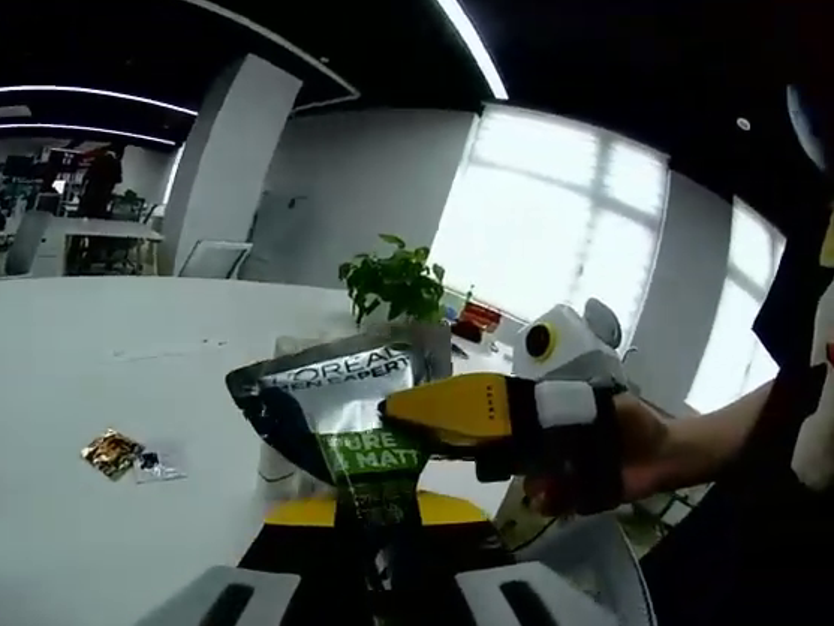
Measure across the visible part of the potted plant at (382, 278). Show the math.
Actual size ≈ 37.2 cm
Edge pixels: (343, 281), (442, 275)
Size in pixels = √((442 - 343)² + (281 - 275)²) = 99 px
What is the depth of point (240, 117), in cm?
210.7
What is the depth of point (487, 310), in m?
1.66
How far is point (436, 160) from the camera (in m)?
2.45
